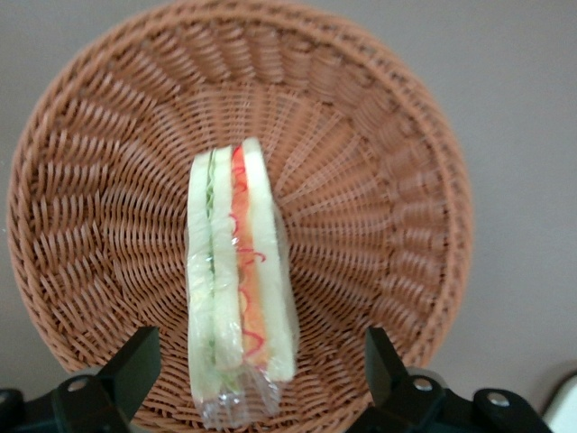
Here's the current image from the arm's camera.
### How much should the hand move in the plane normal to the approach direction to point right at the sandwich seen at (239, 280)?
left by 13mm, up by 21mm

### left or right to line up w/ the basket seen at (379, 153)?
right

### What's the approach distance from the fingertips to the basket seen at (379, 153)?
98mm

### In image space from the wrist cam, does the gripper go up or down toward the basket seen at (379, 153)?
up

### How far off is the sandwich seen at (239, 280) from whoever took this picture?
173mm

